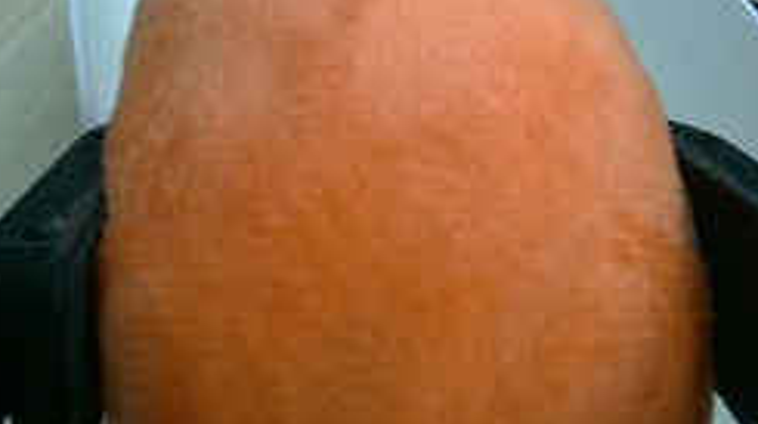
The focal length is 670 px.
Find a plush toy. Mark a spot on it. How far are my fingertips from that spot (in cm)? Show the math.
Where the fingertips would meet: pixel (391, 159), depth ≈ 11.4 cm
Plush toy: pixel (403, 286), depth ≈ 6.0 cm
Ahead = object depth - fingertip depth = 6.0 - 11.4 = -5.4 cm
Right of the fingertips ≈ -0.3 cm
Down from the fingertips ≈ 0.8 cm
Distance = √(ahead² + right² + down²) = √((-5.4)² + (-0.3)² + 0.8²) = 5.5 cm
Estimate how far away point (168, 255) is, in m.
0.07
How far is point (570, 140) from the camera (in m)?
0.07
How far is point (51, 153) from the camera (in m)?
0.32
